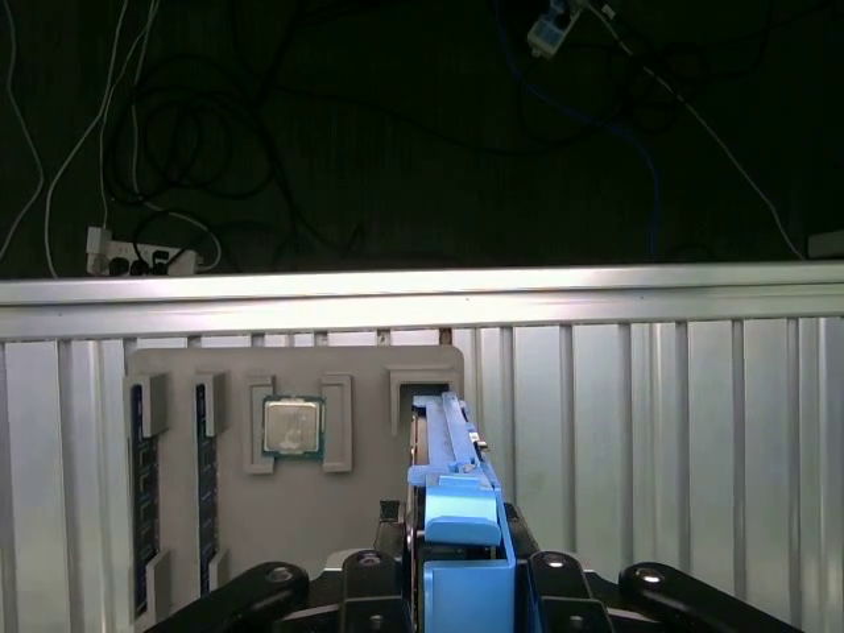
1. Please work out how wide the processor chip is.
That'd be about 3.6 cm.
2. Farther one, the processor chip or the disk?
Farther: the processor chip
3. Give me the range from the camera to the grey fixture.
Roughly 32.7 cm.
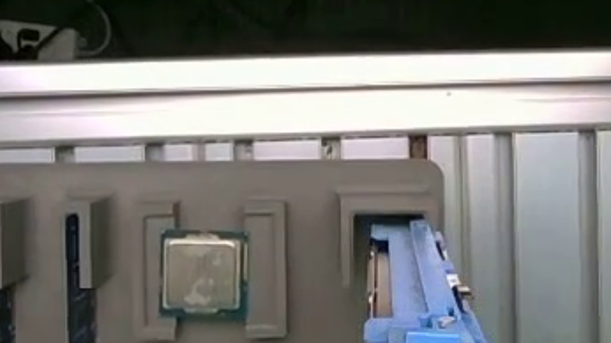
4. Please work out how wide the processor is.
That'd be about 3.6 cm.
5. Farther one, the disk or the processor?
Farther: the processor
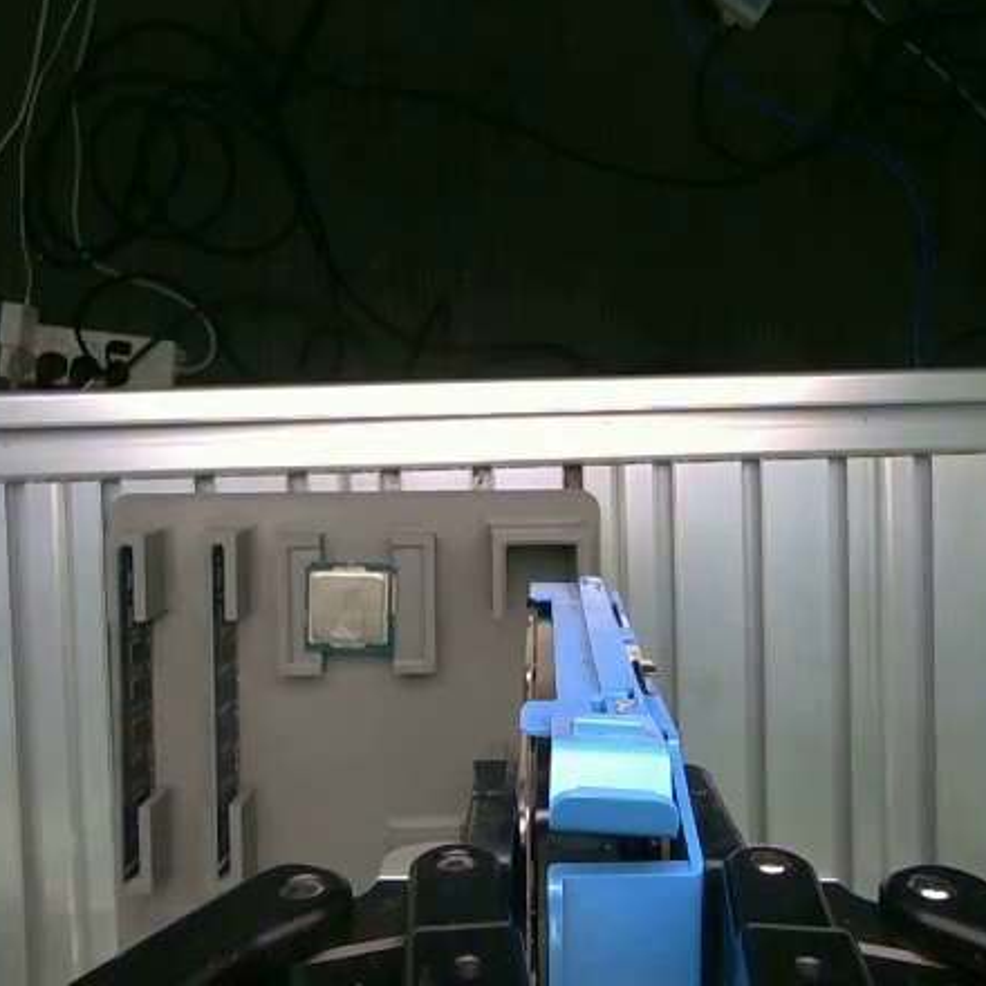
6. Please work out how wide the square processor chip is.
That'd be about 3.6 cm.
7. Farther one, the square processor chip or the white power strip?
Farther: the white power strip
